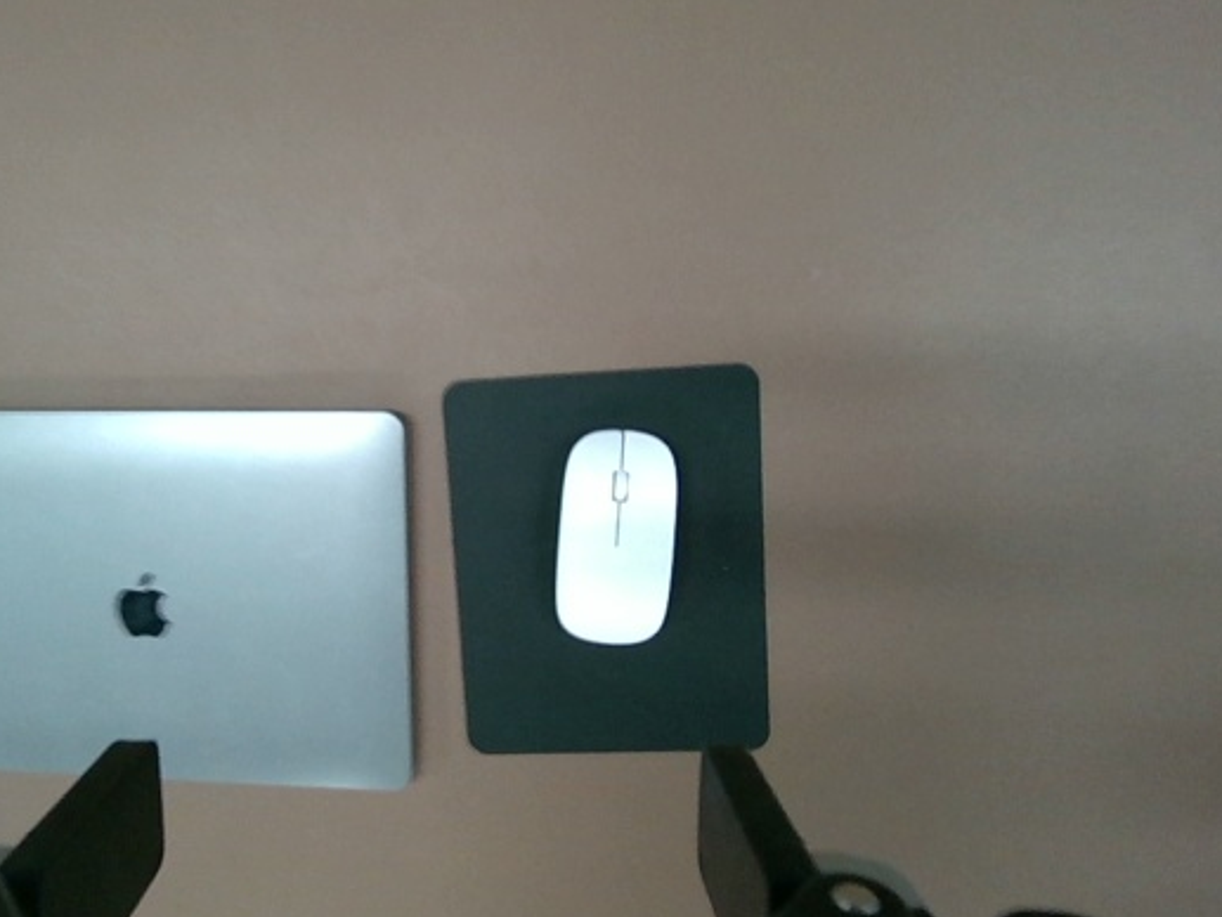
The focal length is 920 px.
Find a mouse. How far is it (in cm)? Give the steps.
Location: (618, 504)
Edges: (607, 644), (625, 430)
Size in pixels = √((625 - 607)² + (644 - 430)²) = 215 px
Physical size ≈ 11.3 cm
Distance = focal length × physical size / size in pixels = 920 × 11.3 / 215 = 48.4 cm
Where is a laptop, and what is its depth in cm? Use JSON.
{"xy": [178, 577], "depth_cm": 50.7}
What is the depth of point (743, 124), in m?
0.452
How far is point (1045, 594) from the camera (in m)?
0.466
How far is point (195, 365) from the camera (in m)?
0.497
